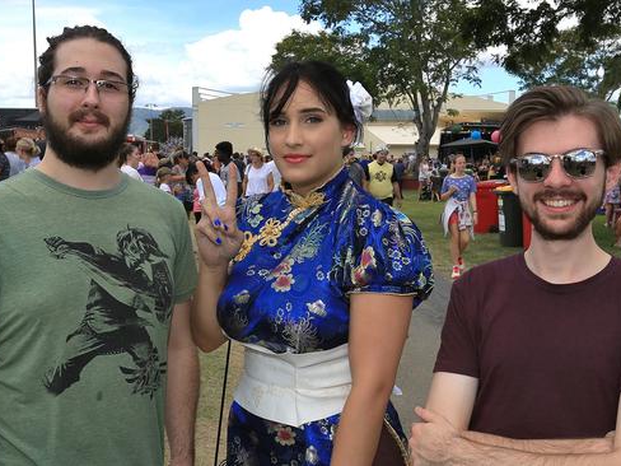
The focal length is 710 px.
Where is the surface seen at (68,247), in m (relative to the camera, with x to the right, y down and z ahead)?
(-0.59, 0.04, 1.72)

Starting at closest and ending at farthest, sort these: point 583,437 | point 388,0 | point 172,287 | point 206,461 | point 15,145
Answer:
point 583,437
point 172,287
point 206,461
point 15,145
point 388,0

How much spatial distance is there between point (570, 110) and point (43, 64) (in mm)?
1375

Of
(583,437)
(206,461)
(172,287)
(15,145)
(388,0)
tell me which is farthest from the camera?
(388,0)

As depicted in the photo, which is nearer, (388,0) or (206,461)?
(206,461)

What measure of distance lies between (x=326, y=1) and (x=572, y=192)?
23581 mm

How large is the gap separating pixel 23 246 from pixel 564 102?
53.5 inches

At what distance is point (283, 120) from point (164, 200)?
0.41 meters

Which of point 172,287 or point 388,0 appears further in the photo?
point 388,0

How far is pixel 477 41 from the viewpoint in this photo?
13.3m

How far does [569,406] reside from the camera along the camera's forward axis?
1.64 metres

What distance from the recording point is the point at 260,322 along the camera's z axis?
1929mm

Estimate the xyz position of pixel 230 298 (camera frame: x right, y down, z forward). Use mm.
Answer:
(-225, 186, 2008)

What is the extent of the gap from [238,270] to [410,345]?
4.64 metres

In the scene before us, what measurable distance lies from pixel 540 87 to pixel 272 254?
841 mm

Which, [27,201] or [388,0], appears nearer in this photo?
[27,201]

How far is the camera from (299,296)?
1.88 meters

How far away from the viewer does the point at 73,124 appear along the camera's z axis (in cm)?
183

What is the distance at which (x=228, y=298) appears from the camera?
2.02 metres

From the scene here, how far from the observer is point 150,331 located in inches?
73.0

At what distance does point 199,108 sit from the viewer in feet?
210

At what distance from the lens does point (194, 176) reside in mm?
12625

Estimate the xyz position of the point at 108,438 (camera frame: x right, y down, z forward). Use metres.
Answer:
(-0.50, 0.51, 1.75)
